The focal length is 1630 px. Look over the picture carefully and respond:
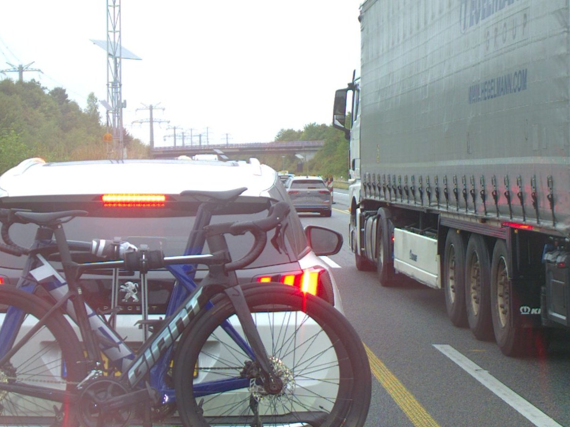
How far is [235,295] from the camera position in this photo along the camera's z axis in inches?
218

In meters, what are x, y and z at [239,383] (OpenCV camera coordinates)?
(-0.17, 0.62, 5.93)

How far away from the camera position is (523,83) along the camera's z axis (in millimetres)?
12577

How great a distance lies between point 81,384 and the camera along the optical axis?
19.9 feet

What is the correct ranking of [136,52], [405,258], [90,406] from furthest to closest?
[136,52], [405,258], [90,406]

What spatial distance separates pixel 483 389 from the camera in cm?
1156

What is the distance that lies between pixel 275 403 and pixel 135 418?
574 mm

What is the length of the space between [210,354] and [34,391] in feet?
3.11

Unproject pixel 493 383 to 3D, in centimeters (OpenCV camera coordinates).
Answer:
(151, 123, 1189)

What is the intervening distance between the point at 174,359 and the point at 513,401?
5.74 m

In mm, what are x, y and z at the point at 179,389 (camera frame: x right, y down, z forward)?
(-374, 622, 5792)

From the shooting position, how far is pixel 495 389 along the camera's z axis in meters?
11.5

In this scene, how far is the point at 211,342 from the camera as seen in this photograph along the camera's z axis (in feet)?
18.2

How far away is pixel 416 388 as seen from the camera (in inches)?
464

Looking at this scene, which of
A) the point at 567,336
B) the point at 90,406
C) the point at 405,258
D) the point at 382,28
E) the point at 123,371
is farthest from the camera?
the point at 382,28

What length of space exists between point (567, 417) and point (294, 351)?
4.53 m

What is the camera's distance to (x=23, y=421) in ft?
20.2

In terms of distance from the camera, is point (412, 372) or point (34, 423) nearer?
point (34, 423)

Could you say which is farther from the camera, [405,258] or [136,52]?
[136,52]

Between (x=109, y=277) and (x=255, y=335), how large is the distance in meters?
0.59

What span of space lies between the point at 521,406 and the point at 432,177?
7266 millimetres

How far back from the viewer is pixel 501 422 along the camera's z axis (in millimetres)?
10214

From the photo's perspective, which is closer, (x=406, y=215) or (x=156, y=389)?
(x=156, y=389)
